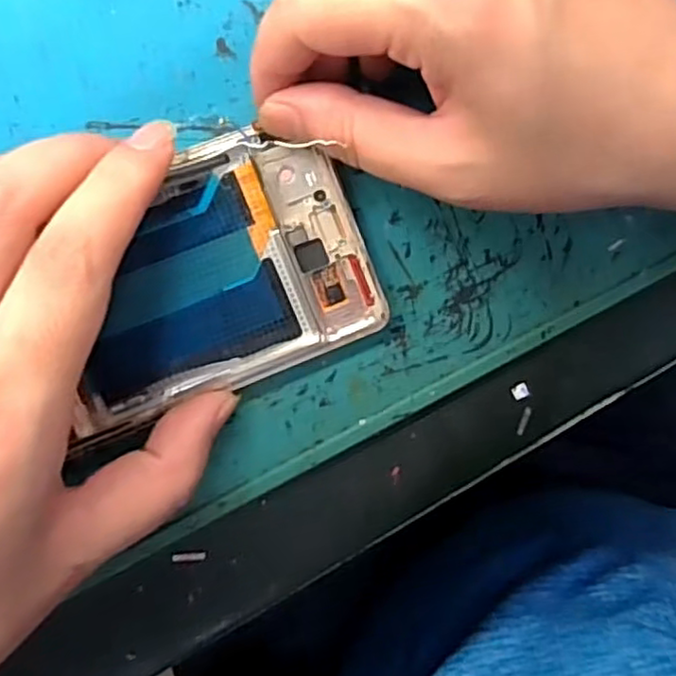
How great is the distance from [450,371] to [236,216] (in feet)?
0.286

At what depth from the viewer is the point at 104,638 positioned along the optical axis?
24.2cm

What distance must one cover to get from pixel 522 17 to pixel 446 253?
0.095m

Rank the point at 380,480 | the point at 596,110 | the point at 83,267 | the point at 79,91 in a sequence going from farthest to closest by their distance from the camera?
the point at 380,480 > the point at 79,91 > the point at 83,267 > the point at 596,110

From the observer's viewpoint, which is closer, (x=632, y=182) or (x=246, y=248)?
(x=632, y=182)

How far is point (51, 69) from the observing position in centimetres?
20.5

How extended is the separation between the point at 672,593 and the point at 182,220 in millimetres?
307

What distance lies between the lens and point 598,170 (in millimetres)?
153

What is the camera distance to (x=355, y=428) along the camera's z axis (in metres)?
0.230

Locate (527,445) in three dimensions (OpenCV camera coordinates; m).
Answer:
(0.067, 0.037, 0.237)

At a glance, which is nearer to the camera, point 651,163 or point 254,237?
point 651,163

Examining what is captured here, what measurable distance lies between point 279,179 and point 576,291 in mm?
108

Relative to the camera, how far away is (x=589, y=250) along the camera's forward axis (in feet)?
0.723

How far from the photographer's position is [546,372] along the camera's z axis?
0.759 ft

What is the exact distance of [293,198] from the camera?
0.212 m

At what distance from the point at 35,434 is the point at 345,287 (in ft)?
0.316

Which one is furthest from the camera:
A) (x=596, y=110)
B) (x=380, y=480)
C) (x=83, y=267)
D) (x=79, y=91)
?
(x=380, y=480)

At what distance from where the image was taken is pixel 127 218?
0.175 meters

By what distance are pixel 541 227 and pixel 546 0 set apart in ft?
0.312

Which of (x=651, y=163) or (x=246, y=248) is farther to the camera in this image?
(x=246, y=248)

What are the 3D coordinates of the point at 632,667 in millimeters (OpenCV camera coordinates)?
(138, 150, 320)

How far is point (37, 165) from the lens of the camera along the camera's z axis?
0.172 m

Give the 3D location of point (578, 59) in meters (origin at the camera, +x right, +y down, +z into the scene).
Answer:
(0.054, -0.063, 0.137)
